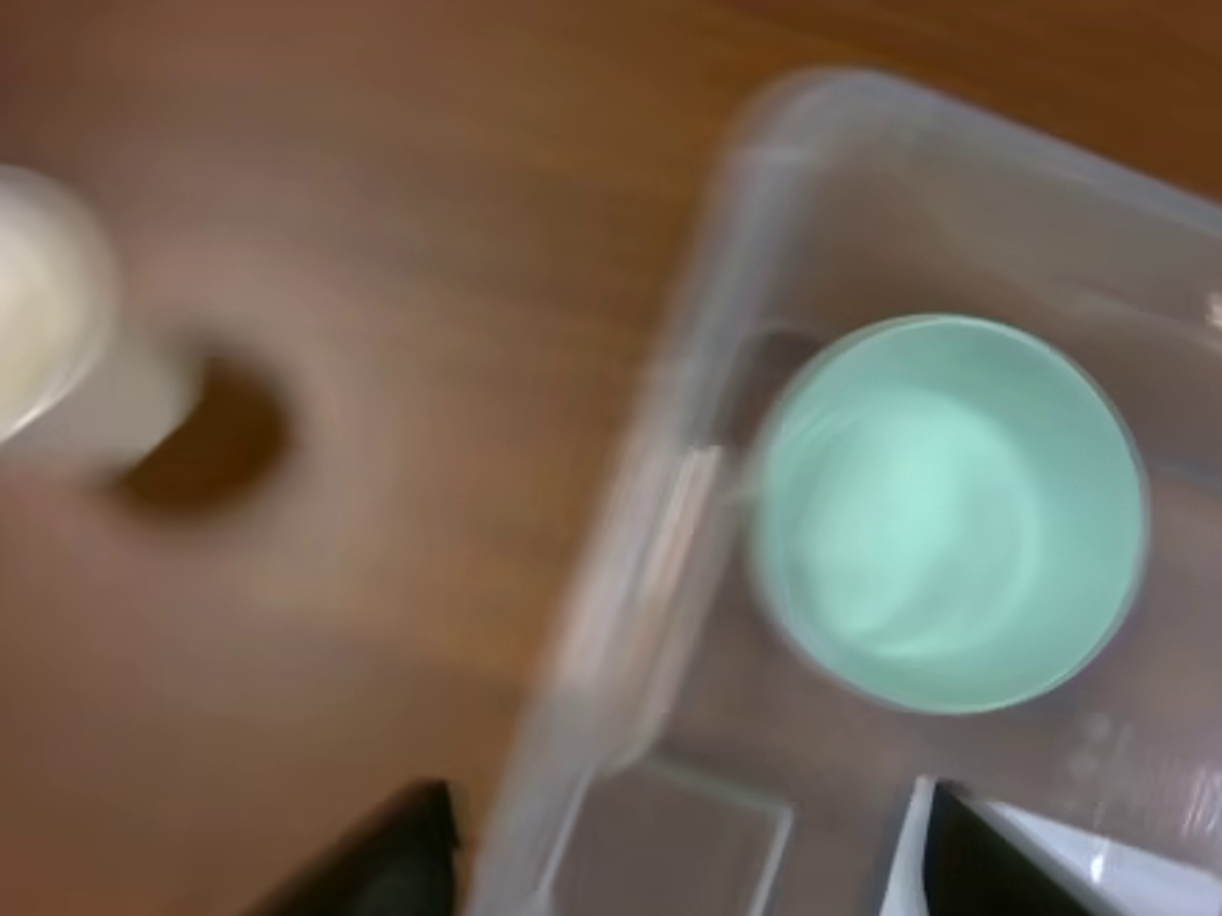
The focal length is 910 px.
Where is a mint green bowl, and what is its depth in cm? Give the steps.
Location: (950, 533)
Edge pixels: (947, 316), (947, 711)
Size in the image = 711 − 316 = 395 px
Physical size ≈ 12.2 cm
Distance = focal length × physical size ÷ size in the image = 910 × 12.2 ÷ 395 = 28.1 cm
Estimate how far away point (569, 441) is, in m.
0.333
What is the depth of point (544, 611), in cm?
32.4
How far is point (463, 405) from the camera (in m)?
0.332
